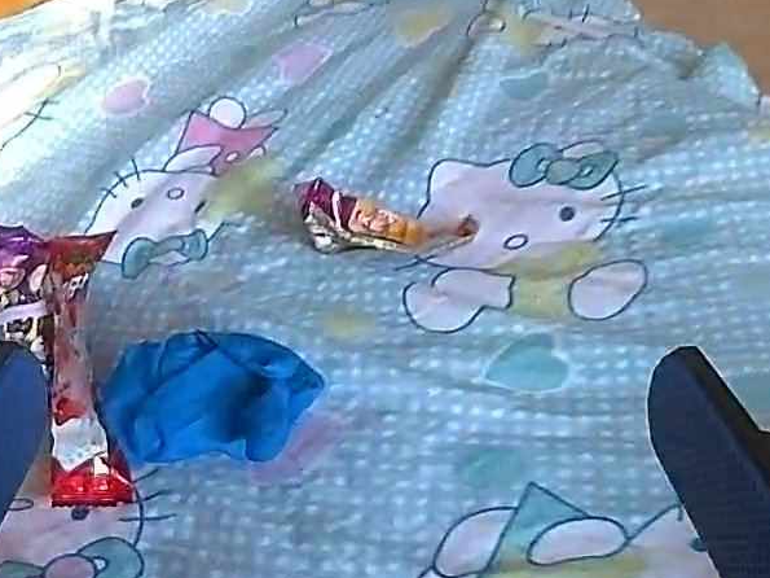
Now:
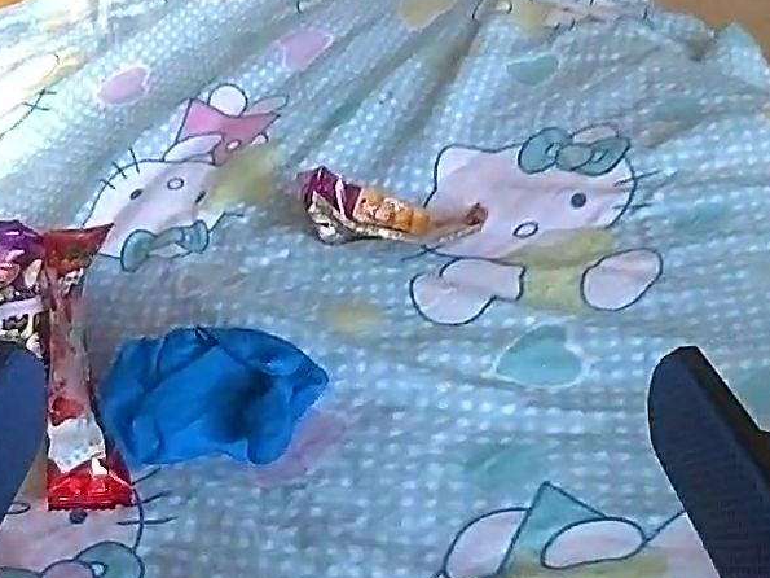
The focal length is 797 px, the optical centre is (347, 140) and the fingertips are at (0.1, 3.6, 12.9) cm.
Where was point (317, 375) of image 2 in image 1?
[313, 378]
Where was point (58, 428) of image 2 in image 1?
[62, 427]
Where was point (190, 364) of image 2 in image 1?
[191, 367]
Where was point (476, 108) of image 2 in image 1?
[469, 123]
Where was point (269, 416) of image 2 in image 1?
[266, 417]
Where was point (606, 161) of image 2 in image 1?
[594, 175]
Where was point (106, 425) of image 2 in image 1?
[109, 425]
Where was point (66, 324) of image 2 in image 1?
[70, 328]
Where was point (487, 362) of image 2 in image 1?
[476, 367]
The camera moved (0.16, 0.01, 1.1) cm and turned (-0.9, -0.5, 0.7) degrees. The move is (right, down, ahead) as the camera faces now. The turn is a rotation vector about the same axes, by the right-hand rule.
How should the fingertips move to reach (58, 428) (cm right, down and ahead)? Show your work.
In image 1: (62, 427)
Lens distortion: large, but it has little effect on this depth
Without the rotation = (62, 427) rotated by (0.9, 0.5, -0.7) degrees = (75, 415)
Disparity in x = 75 − 58 = 17 px
Pixels from centre = 75 − 347 = -272 px
Depth = (focal length × move right − pixels from centre × move ahead) ÷ disparity = (797 × 0.16 − (-272) × 1.1) ÷ 17 = (127.52 − (-299.2)) ÷ 17 = 426.72 ÷ 17 = 25.1 cm
Right of the camera ≈ -10.1 cm
Down from the camera ≈ 10.0 cm
Offset = (right, down, depth) − fingertips = (-10.1, 10.0, 25.1) − (0.1, 3.6, 12.9) = (-10.2, 6.4, 12.2) cm
Between the fingers? no
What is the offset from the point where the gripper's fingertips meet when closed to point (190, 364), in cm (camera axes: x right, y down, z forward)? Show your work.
In image 1: (191, 367)
Lens distortion: small
Without the rotation = (191, 367) rotated by (0.9, 0.5, -0.7) degrees = (202, 355)
Disparity in x = 202 − 190 = 12 px
Pixels from centre = 202 − 347 = -145 px
Depth = (focal length × move right − pixels from centre × move ahead) ÷ disparity = (797 × 0.16 − (-145) × 1.1) ÷ 12 = (127.52 − (-159.5)) ÷ 12 = 287.02 ÷ 12 = 23.9 cm
Right of the camera ≈ -4.9 cm
Down from the camera ≈ 7.0 cm
Offset = (right, down, depth) − fingertips = (-4.9, 7.0, 23.9) − (0.1, 3.6, 12.9) = (-5.0, 3.4, 11.0) cm
Between the fingers? no
